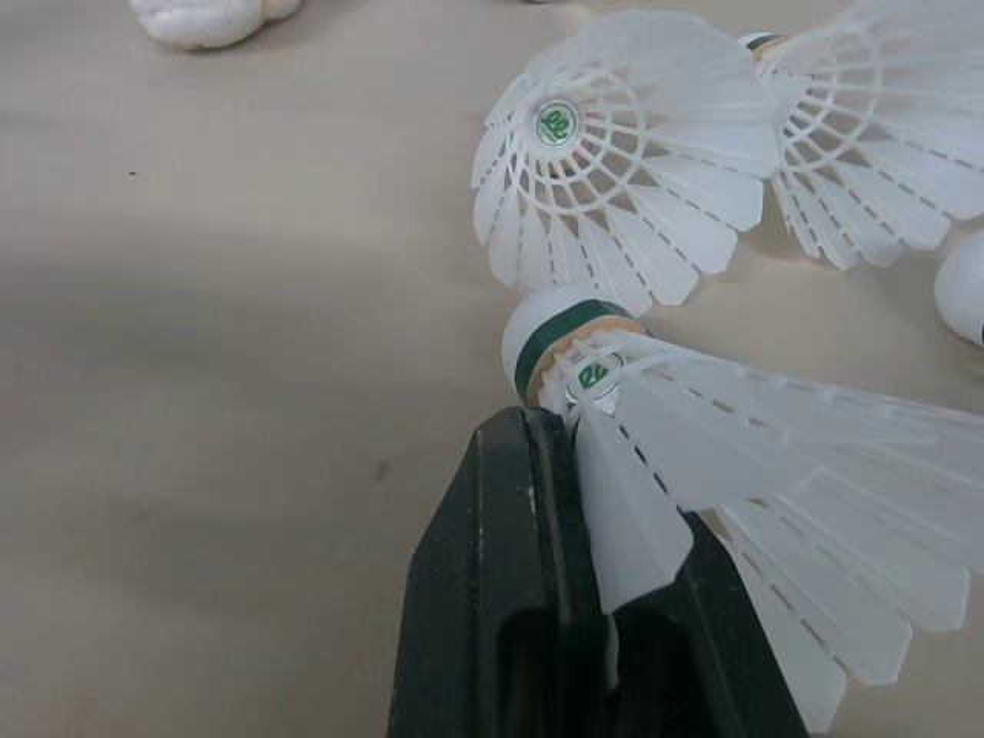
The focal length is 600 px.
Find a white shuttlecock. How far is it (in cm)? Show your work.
Location: (623, 157)
Edges: (485, 125), (763, 186)
Size in pixels = √((763 − 485)² + (186 − 125)²) = 285 px
True size ≈ 7.3 cm
Distance = focal length × true size / size in pixels = 600 × 7.3 / 285 = 15.4 cm
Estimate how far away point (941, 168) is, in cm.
16.6
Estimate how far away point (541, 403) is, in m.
0.105
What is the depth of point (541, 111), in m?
0.153
